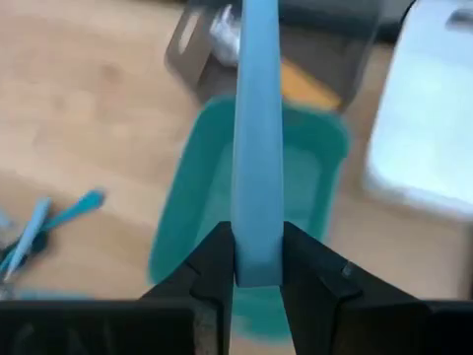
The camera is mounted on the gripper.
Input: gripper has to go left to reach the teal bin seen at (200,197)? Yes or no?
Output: Yes
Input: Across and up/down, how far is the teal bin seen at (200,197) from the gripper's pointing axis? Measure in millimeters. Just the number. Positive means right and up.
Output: -35, -88
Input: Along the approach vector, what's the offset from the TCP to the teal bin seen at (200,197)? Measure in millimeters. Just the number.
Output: 232
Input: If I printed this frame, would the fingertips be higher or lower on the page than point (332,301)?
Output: Higher
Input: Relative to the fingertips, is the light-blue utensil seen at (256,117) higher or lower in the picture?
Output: Higher
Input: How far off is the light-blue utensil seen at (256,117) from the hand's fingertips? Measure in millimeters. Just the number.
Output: 39
